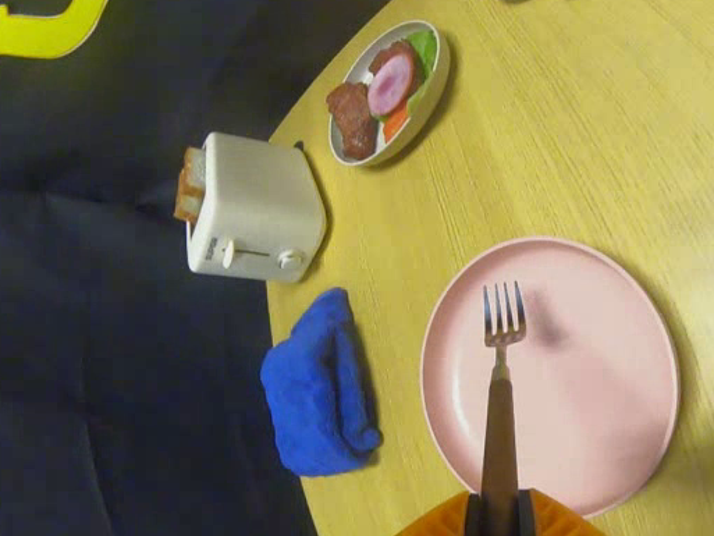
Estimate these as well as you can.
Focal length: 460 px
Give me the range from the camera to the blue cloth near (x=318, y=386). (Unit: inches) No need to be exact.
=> 17 in or so.
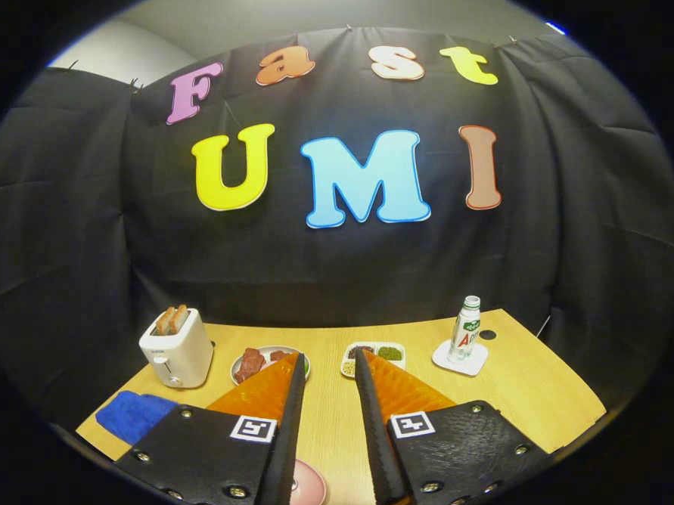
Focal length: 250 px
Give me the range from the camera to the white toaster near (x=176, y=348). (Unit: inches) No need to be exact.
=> 17 in or so.
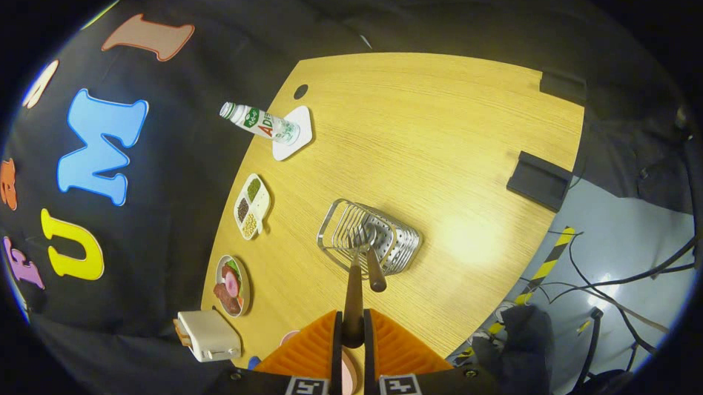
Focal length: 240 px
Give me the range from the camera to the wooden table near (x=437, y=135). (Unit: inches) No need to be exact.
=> 13 in or so.
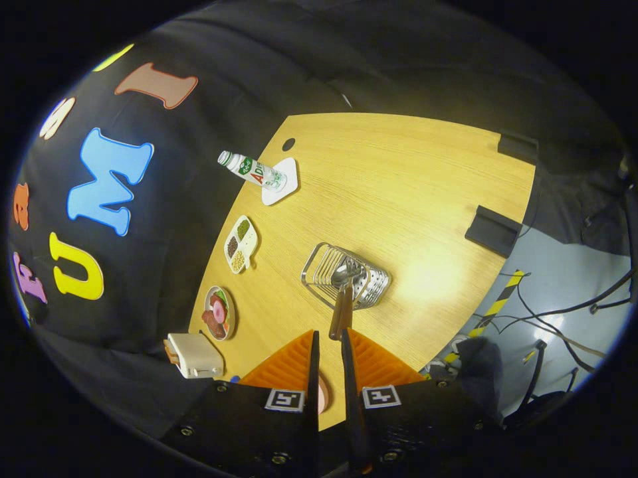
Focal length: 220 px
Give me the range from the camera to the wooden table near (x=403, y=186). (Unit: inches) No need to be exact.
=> 14 in or so.
